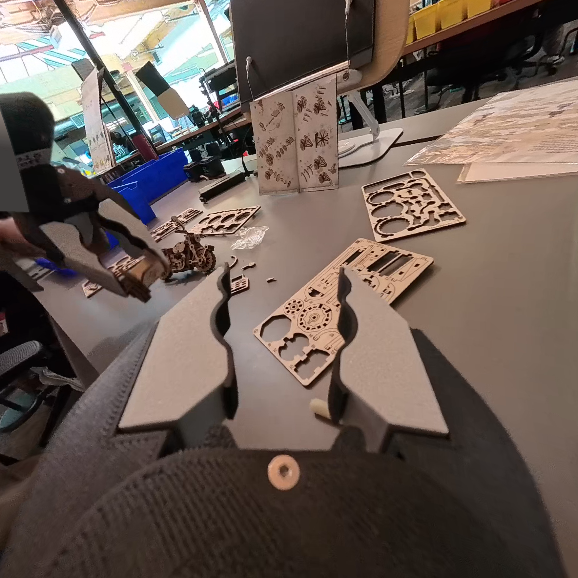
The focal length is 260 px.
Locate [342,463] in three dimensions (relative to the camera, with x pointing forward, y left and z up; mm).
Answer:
(51, -10, -34)

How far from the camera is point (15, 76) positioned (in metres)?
4.34

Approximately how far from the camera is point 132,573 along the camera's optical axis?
3.8 centimetres

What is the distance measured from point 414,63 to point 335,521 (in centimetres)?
214.0

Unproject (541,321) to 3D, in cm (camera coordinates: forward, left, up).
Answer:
(17.8, -16.8, -2.2)

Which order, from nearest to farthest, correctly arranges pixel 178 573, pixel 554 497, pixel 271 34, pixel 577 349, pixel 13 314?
pixel 178 573, pixel 554 497, pixel 577 349, pixel 271 34, pixel 13 314

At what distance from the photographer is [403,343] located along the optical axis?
0.09 m

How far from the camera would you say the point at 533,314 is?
7.24 inches

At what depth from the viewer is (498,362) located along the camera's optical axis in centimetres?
16.9

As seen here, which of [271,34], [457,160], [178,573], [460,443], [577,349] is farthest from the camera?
[271,34]

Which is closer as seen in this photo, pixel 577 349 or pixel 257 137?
pixel 577 349

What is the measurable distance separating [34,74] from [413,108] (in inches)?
239.94

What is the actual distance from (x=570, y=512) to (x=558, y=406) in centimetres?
4.9

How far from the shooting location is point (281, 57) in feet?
1.52

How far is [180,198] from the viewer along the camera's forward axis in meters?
0.85

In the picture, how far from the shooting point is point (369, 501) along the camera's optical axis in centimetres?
4.6

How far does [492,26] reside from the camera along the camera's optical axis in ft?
4.18

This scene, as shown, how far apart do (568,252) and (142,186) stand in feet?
3.63

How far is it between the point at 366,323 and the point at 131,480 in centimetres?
7.5

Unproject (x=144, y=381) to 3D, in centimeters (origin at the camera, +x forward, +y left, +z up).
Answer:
(7.1, 3.9, -2.5)

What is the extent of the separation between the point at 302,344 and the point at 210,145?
88.3 centimetres

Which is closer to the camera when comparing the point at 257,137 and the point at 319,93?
the point at 319,93
